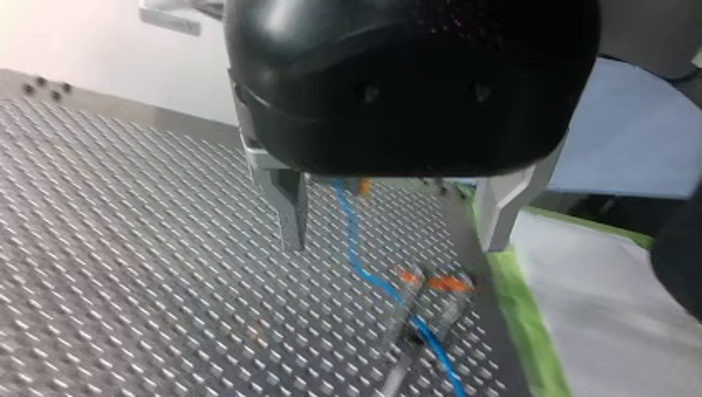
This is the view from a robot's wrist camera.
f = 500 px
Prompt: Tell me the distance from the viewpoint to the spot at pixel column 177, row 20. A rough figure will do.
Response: Looks like 101 cm.

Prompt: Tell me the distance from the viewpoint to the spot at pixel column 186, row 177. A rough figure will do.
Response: Looks like 54 cm.

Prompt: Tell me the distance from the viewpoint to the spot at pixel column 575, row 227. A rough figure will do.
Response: Looks like 74 cm.

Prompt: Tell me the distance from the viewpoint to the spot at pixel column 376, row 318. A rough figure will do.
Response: Looks like 44 cm.

